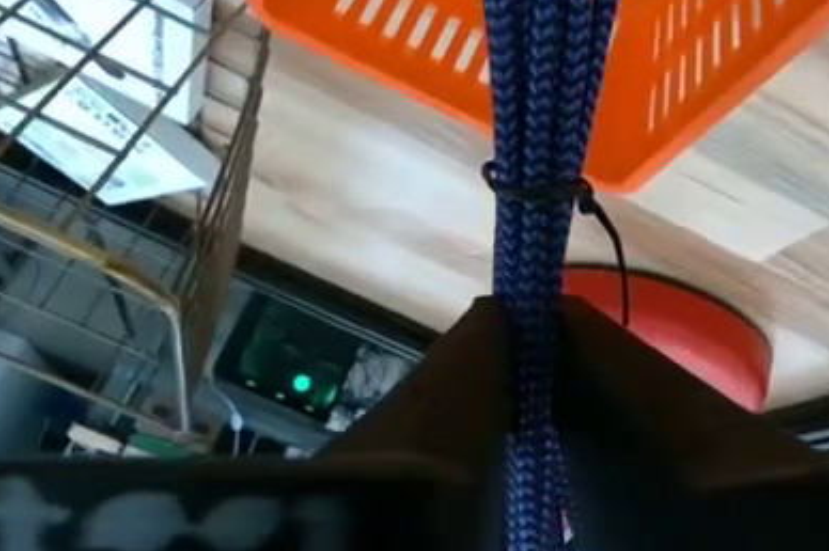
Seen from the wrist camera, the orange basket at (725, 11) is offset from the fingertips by 5 centimetres right.
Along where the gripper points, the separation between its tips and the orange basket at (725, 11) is 8 centimetres.
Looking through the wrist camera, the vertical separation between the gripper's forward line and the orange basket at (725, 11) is 4 centimetres up.
